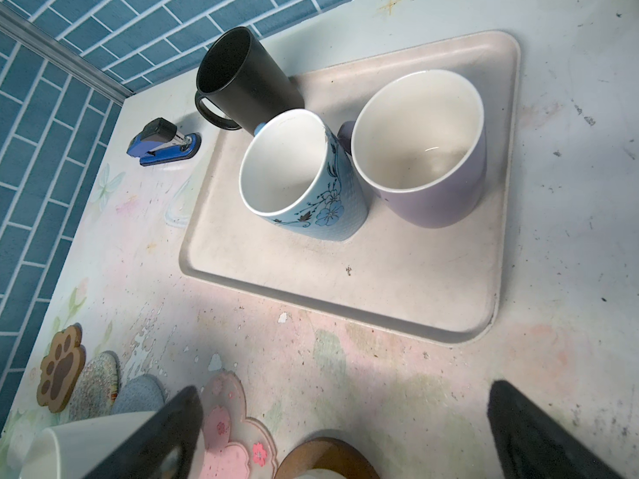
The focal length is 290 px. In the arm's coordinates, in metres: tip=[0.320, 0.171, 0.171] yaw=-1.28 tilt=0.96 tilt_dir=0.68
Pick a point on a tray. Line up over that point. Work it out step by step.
Tray: at (408, 279)
Spot straight below the gripper: (436, 376)
Offset right in the picture: about -0.014 m
Offset up in the picture: about 0.071 m
Picture right, in the arm's axes = (cos(yaw), sin(yaw)) = (cos(-1.28), sin(-1.28)) = (0.287, -0.958)
Picture up, in the arm's axes = (-sin(yaw), cos(yaw)) = (0.958, 0.287)
Move = offset right * picture right + offset up * picture up = -0.014 * (0.287, -0.958) + 0.071 * (0.958, 0.287) = (0.064, 0.034) m
New position = tip + move = (0.320, 0.171) + (0.064, 0.034) = (0.384, 0.205) m
Length of the move = sqrt(0.064^2 + 0.034^2) = 0.072 m
Lined up before moving (within 0.02 m)? 0.072 >= 0.02, so no
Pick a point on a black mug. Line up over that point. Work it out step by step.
Black mug: at (240, 77)
Spot straight below the gripper: (436, 376)
Offset right in the picture: about -0.141 m
Offset up in the picture: about 0.260 m
Picture right, in the arm's axes = (cos(yaw), sin(yaw)) = (cos(-1.28), sin(-1.28)) = (0.287, -0.958)
Picture up, in the arm's axes = (-sin(yaw), cos(yaw)) = (0.958, 0.287)
Move = offset right * picture right + offset up * picture up = -0.141 * (0.287, -0.958) + 0.260 * (0.958, 0.287) = (0.209, 0.210) m
New position = tip + move = (0.320, 0.171) + (0.209, 0.210) = (0.529, 0.381) m
Length of the move = sqrt(0.209^2 + 0.210^2) = 0.296 m
Lined up before moving (within 0.02 m)? 0.296 >= 0.02, so no
